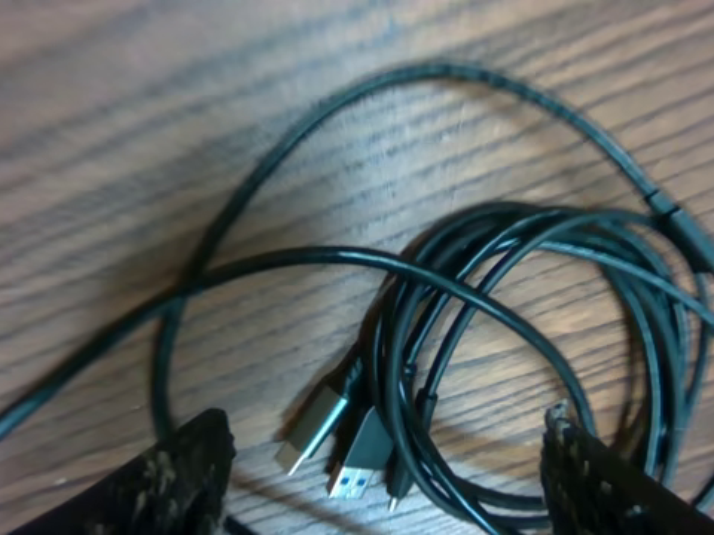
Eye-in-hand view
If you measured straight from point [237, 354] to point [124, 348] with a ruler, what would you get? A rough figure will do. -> About 31mm apart.
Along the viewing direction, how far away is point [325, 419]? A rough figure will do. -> I'd estimate 148mm.
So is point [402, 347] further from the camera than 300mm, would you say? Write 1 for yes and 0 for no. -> 0
